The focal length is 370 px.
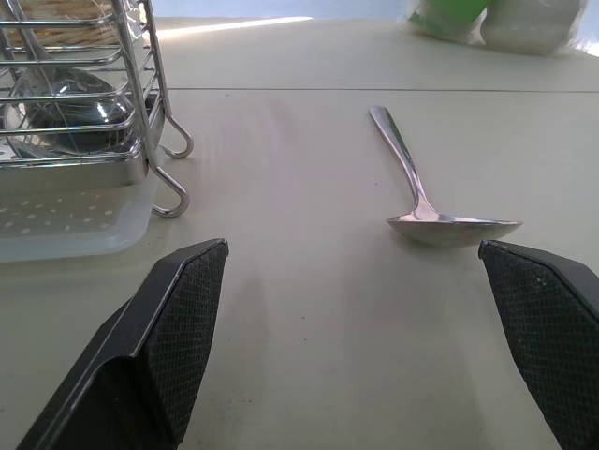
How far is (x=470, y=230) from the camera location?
0.363 ft

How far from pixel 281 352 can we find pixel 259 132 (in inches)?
5.81

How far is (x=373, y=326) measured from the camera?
116 millimetres

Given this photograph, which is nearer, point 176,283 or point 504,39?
point 176,283

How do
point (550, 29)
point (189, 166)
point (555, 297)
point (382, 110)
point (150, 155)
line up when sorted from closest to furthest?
point (555, 297)
point (150, 155)
point (189, 166)
point (382, 110)
point (550, 29)

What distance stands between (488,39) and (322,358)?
47.1 cm

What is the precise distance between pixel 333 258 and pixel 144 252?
7.2 centimetres

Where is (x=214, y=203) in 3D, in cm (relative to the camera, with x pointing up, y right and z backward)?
(0.9, -3.6, -16.5)

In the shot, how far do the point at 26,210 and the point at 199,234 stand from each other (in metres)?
0.073

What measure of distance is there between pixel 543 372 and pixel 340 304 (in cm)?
6.1

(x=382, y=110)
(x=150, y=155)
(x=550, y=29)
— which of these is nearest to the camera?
(x=150, y=155)

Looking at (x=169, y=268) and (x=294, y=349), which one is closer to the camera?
(x=169, y=268)

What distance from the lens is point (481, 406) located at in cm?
9.5

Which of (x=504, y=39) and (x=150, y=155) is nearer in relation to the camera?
(x=150, y=155)

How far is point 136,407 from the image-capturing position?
0.059 meters

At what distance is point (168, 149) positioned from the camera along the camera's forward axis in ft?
0.669

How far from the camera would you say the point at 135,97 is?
13.5 cm

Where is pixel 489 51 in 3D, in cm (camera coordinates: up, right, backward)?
(20.2, 22.6, -42.8)

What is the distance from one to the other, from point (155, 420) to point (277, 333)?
0.180 feet

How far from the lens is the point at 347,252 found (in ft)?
0.467

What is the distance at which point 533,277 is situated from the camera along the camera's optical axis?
7.7 cm

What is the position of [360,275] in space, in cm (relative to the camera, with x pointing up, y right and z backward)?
(-1.8, 2.3, -13.3)

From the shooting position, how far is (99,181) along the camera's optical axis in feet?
0.444
